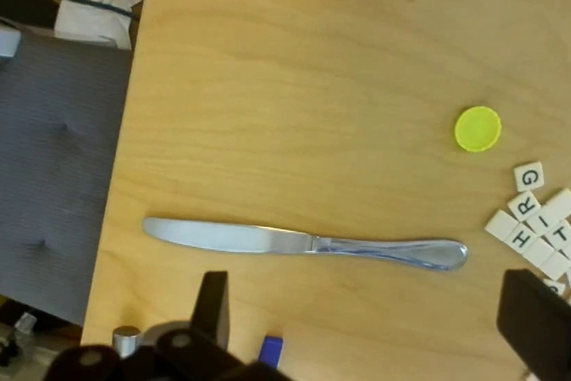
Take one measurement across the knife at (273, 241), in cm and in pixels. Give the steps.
Real size ≈ 24.9 cm
Endpoints: (145, 232), (467, 256)
Size in the image = sqrt((467 - 145)^2 + (256 - 232)^2) = 323 px
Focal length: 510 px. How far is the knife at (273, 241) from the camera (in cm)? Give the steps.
Distance = focal length * real size / size in the image = 510 * 24.9 / 323 = 39.3 cm
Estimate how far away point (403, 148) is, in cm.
37.1
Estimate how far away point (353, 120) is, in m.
0.36
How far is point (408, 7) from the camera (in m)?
0.34
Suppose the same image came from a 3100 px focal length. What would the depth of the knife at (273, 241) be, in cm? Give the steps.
Distance = focal length * real size / size in the image = 3100 * 24.9 / 323 = 239.0 cm
